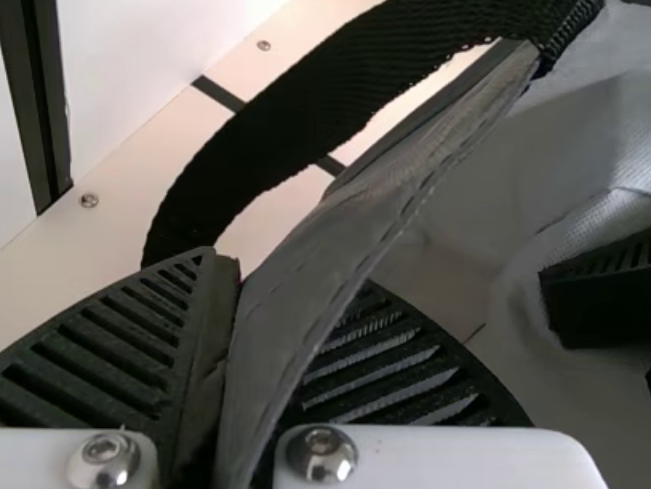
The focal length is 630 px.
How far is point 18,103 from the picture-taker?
14.52 inches

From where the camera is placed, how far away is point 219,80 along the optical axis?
582 mm

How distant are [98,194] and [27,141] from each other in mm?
98

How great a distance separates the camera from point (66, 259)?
0.46m

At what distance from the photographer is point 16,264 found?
44.8 centimetres

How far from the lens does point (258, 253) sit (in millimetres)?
504

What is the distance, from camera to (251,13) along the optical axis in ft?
1.95

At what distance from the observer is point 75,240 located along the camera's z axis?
18.46 inches

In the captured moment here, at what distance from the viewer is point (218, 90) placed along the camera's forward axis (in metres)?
0.58

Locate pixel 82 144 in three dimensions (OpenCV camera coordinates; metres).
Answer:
(-0.186, -0.076, 0.466)

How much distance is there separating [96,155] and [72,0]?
0.16 meters

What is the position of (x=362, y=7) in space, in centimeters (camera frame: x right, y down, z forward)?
(4.1, -26.7, 68.9)

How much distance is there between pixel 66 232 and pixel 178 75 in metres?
0.17

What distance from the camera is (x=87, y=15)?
376 millimetres

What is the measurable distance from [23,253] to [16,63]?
161mm

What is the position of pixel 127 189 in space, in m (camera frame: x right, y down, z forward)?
(-0.162, -0.045, 0.502)
